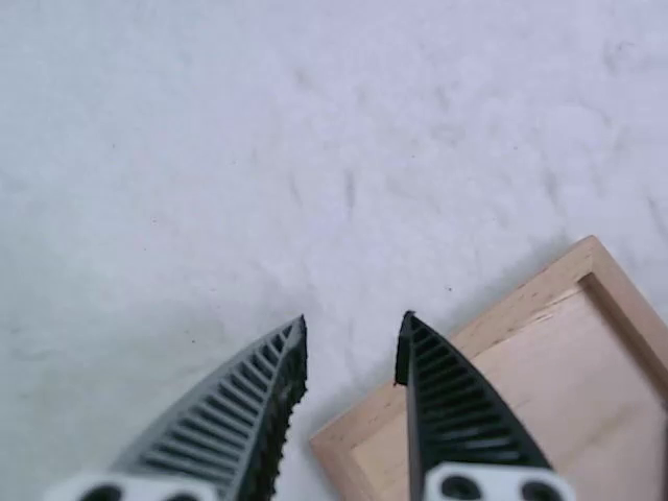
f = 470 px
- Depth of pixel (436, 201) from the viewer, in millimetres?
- Approximately 173 millimetres.
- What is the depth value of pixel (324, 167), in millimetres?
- Roughly 176 millimetres from the viewpoint.
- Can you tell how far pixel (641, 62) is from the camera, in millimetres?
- Approximately 186 millimetres.
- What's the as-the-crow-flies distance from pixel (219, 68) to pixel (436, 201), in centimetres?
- Best guess: 9.8 centimetres.
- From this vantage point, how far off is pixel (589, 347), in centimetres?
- Its depth is about 16.2 centimetres.
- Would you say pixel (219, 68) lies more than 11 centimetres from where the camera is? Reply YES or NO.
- YES.
